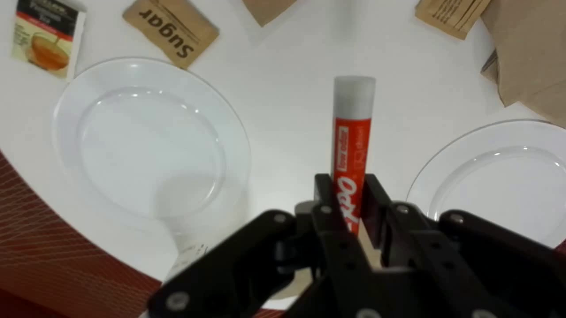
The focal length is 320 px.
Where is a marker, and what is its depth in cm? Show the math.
Pixel: (352, 147)
Edges: (333, 153), (367, 156)
Span in the image = √((367 − 333)² + (156 − 153)²) = 34 px
Physical span ≈ 1.5 cm
Distance = focal length × physical span ÷ span in the image = 320 × 1.5 ÷ 34 = 14.1 cm
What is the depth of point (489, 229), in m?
0.114
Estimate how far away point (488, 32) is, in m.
0.265
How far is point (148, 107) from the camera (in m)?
0.288
